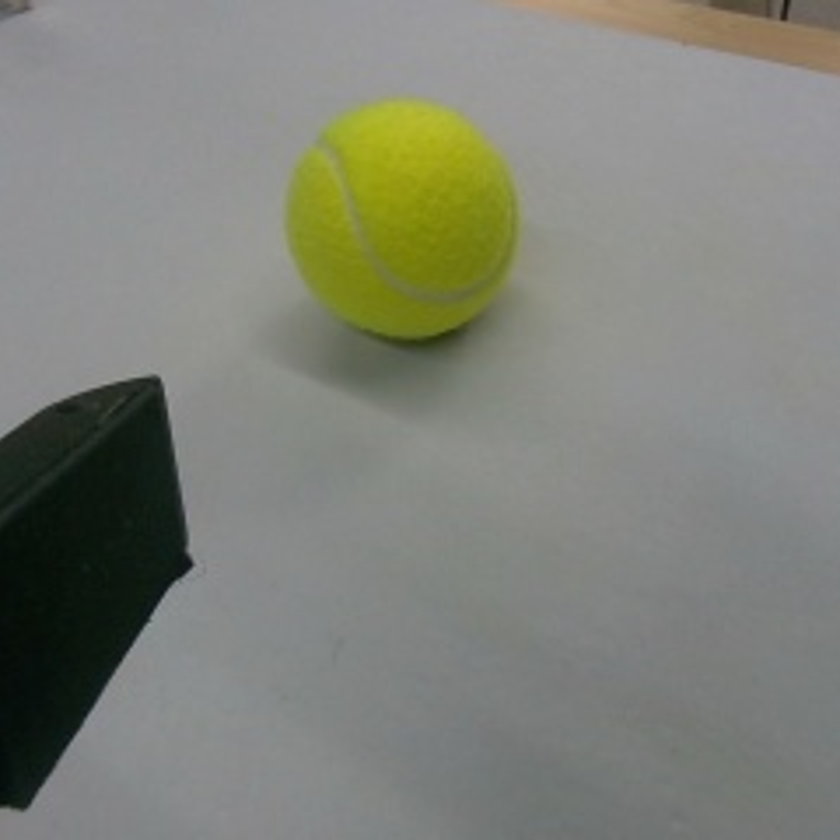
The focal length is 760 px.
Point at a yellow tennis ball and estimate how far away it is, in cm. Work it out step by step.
Location: (404, 215)
Edges: (319, 135), (487, 303)
Apparent size = √((487 - 319)² + (303 - 135)²) = 238 px
Actual size ≈ 6.3 cm
Distance = focal length × actual size / apparent size = 760 × 6.3 / 238 = 20.1 cm
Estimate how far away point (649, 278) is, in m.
0.255
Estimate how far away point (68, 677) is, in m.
0.070
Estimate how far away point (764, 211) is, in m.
0.280
